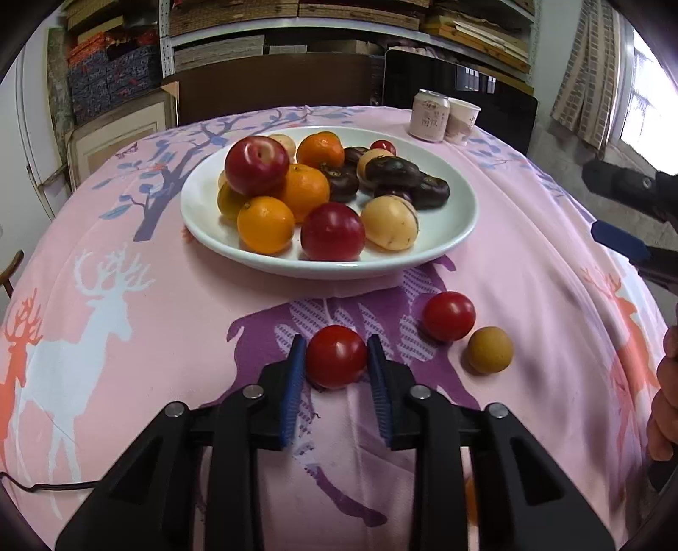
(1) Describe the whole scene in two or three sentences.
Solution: A black gripper with blue-edged jaws reaches over a table covered with a pink cloth printed with deer and a tree. A white plate piled with red, orange, pale and dark round items sits on the table, with a few more small items in front of it and two cups or cans behind it. Shelves with boxes, a dark screen and a curtained window are in the background.
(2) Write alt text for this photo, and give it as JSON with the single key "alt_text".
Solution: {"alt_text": "A black gripper around a small red round item on a pink deer-patterned tablecloth, with a white plate of assorted fruit behind it."}
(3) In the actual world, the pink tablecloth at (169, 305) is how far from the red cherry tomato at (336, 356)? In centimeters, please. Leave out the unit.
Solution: 11.8
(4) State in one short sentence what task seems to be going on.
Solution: A gripper seems to be picking up a small round red item near a plate of fruit.
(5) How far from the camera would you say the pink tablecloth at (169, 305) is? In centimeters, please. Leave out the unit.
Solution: 14.7
